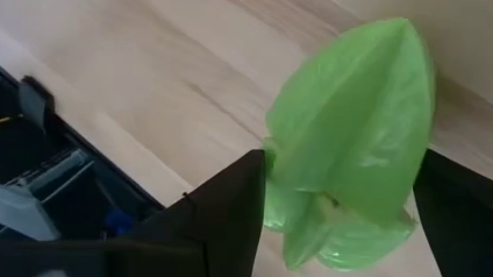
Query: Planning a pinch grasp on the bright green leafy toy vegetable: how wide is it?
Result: 4.2cm
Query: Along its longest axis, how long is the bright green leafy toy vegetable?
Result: 6.7cm
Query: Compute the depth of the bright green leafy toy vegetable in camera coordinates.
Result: 9.0cm
